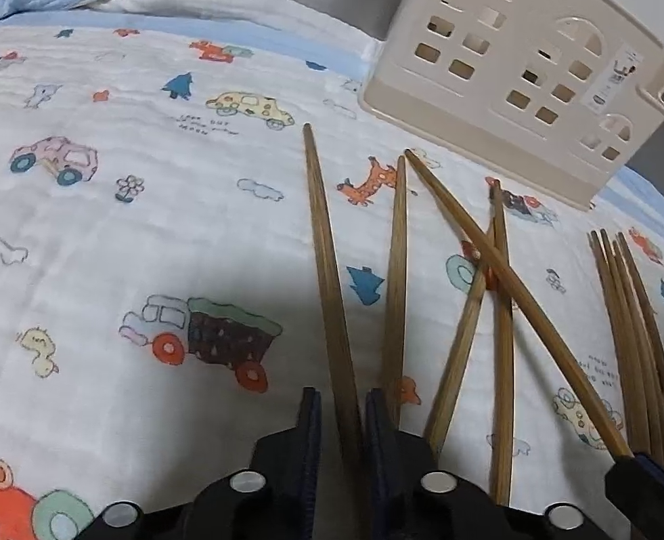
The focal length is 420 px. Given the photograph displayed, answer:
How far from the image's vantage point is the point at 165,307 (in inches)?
5.40

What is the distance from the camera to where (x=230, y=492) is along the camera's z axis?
72 mm

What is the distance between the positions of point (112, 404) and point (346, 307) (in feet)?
0.303

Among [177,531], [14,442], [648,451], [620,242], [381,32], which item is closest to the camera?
[177,531]

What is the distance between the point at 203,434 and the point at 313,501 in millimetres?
53

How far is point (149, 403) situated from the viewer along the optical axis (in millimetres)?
116

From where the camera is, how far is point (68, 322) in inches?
4.80

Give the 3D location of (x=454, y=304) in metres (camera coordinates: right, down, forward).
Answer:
(0.054, 0.015, 0.178)

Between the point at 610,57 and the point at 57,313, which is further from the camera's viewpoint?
the point at 610,57

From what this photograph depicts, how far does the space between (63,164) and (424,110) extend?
0.206 metres

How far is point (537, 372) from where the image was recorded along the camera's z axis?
6.65 inches

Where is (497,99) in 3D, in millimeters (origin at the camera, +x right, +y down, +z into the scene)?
(99, -105, 225)

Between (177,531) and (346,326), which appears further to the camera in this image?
(346,326)

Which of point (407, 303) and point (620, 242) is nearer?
point (407, 303)

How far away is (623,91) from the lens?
194mm

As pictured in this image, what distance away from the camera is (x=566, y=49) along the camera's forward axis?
187 mm

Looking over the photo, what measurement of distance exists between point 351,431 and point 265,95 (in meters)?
0.192

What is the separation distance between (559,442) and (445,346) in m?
0.069

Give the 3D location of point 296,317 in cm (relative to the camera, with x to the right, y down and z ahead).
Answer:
(-1.3, 1.7, 15.1)

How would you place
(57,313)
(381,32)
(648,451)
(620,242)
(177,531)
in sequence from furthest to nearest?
(381,32), (620,242), (648,451), (57,313), (177,531)

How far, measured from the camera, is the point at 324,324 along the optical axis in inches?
5.98

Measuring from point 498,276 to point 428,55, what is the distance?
135 mm

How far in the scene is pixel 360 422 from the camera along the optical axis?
131mm
